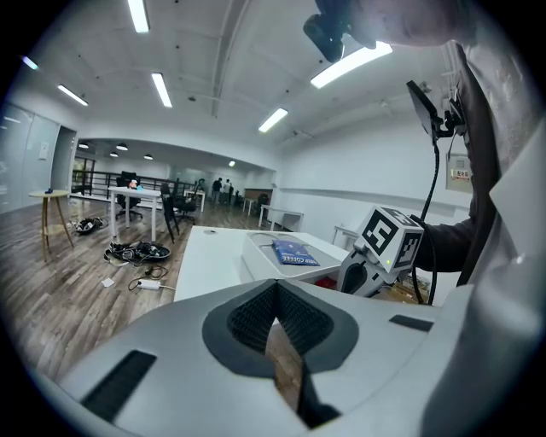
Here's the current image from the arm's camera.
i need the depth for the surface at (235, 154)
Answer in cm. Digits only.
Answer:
397.7
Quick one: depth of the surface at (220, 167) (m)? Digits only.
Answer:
5.010
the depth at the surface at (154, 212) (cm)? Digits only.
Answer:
148.5
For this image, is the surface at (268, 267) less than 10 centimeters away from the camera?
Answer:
No.
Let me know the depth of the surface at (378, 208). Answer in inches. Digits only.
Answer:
6.5
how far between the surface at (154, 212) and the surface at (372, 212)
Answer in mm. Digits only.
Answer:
2314
